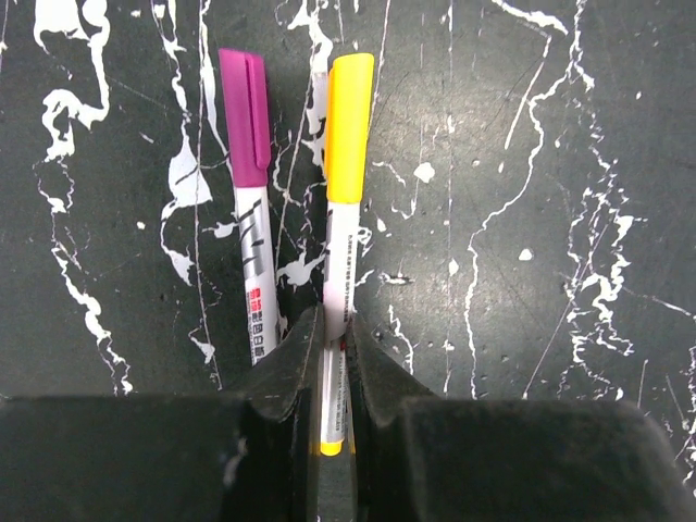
Tell me the distance from the viewpoint to point [501, 47]. Use millimetres. Leave out the unit.

135

What's the distance from my viewpoint to point [591, 285] (millimetres)? Leave out the unit.

159

Is the separation between point [605, 221] and the camera under 200 millimetres?

Yes

Give the depth of point [34, 380] relative to the camera. Use millimetres. Leave out the unit.

161

Compute the norm of the vector from point [34, 380] to point [644, 407]. Use millimetres. Leave out the unit.

244

depth from camera for point [380, 168]
Use millimetres. Leave out the unit.

144

